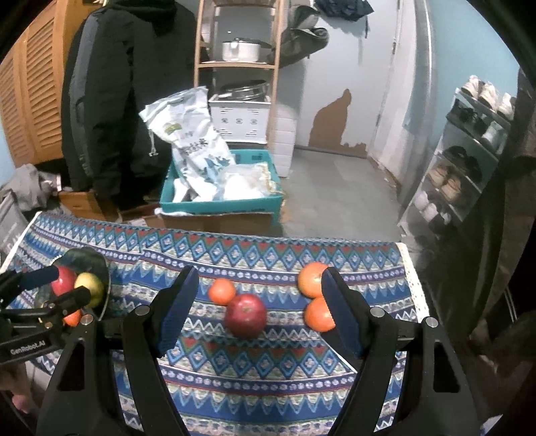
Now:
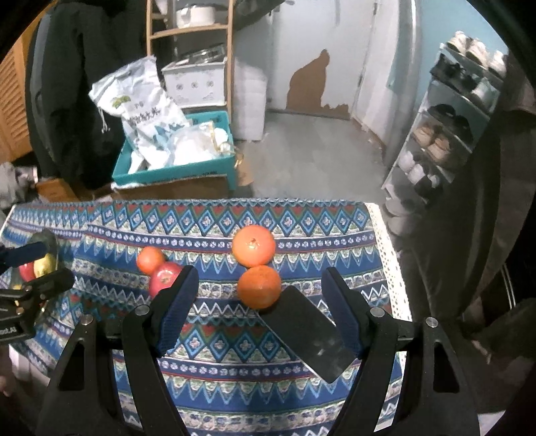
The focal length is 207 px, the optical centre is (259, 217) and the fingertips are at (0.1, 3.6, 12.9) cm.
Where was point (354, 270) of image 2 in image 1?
[390, 298]
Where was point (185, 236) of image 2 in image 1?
[251, 269]
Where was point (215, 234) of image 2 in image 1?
[279, 269]
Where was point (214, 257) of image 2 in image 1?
[279, 288]
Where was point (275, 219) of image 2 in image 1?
[329, 257]
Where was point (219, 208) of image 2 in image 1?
[282, 246]
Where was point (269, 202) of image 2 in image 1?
[322, 242]
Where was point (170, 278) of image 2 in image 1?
[251, 307]
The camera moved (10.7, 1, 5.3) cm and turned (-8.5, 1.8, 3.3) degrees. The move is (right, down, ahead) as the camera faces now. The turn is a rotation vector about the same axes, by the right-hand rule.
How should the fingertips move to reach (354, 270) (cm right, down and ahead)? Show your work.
In image 1: (390, 298)
Lens distortion: too large to triangulate
Depth ~ 32.1 cm
Right of the camera ~ 16.5 cm
Down from the camera ~ 9.3 cm
From the fingertips = (right, down, depth) - fingertips = (16.5, 9.3, 32.1) - (0.1, 3.6, 12.9) = (16.4, 5.7, 19.2) cm
Would closing now pinch that exact spot? no
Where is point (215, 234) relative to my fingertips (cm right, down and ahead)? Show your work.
In image 1: (279, 269)
Lens distortion: small
Corrected for the turn = (279, 269) rotated by (8.5, -1.8, -3.3) degrees = (274, 236)
Disparity in x = 274 - 215 = 59 px
Pixels from centre = 274 - 259 = 15 px
Depth = (focal length * move right - pixels from centre * move ahead) / disparity = (207 * 10.7 - 15 * 5.3) / 59 = (2214.9 - 79.5) / 59 = 2135.4 / 59 = 36.2 cm
Right of the camera = (x - centre x) * depth / focal length = (215 - 259) * 36.2 / 207 = -7.7 cm
Down from the camera = (y - centre y) * depth / focal length = (234 - 217) * 36.2 / 207 = 3.0 cm
From the fingertips = (right, down, depth) - fingertips = (-7.7, 3.0, 36.2) - (0.1, 3.6, 12.9) = (-7.8, -0.6, 23.3) cm
Would closing now pinch that exact spot? no
